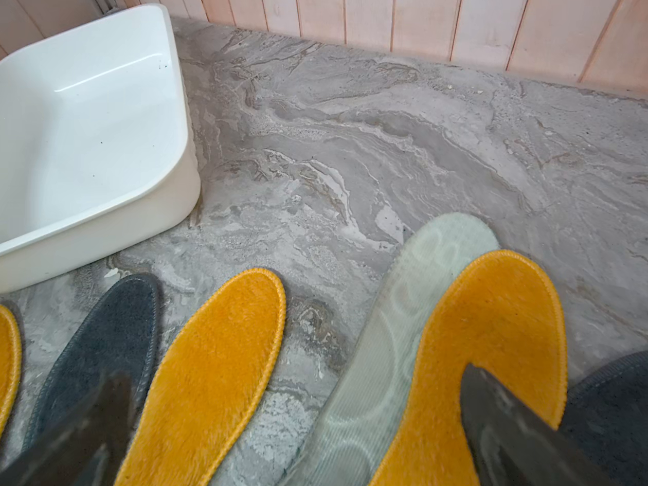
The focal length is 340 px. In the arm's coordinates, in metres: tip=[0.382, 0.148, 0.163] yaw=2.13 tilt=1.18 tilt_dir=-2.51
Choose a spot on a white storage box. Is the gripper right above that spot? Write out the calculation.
White storage box: pixel (65, 176)
Where the gripper would land: (348, 456)
Gap right in the image ≈ -0.305 m
Gap up in the image ≈ 0.250 m
Image right, in the arm's axes = (cos(yaw), sin(yaw)) = (cos(2.13), sin(2.13)) = (-0.531, 0.848)
Image up, in the arm's axes = (-sin(yaw), cos(yaw)) = (-0.848, -0.531)
Move = gap right × image right + gap up × image up = -0.305 × (-0.531, 0.848) + 0.250 × (-0.848, -0.531) = (-0.050, -0.391) m
Goal = tip + move = (0.382, 0.148) + (-0.050, -0.391) = (0.332, -0.243) m
Distance to move = √((-0.050)² + (-0.391)²) = 0.394 m
Lined up (within 0.02 m)? 0.394 ≥ 0.02, so no
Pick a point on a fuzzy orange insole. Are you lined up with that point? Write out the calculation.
Fuzzy orange insole: pixel (216, 367)
Where the gripper would land: (348, 456)
Gap right in the image ≈ -0.089 m
Gap up in the image ≈ 0.048 m
Image right, in the arm's axes = (cos(yaw), sin(yaw)) = (cos(2.13), sin(2.13)) = (-0.531, 0.848)
Image up, in the arm's axes = (-sin(yaw), cos(yaw)) = (-0.848, -0.531)
Move = gap right × image right + gap up × image up = -0.089 × (-0.531, 0.848) + 0.048 × (-0.848, -0.531) = (0.007, -0.101) m
Goal = tip + move = (0.382, 0.148) + (0.007, -0.101) = (0.389, 0.047) m
Distance to move = √(0.007² + (-0.101)²) = 0.101 m
Lined up (within 0.02 m)? 0.101 ≥ 0.02, so no
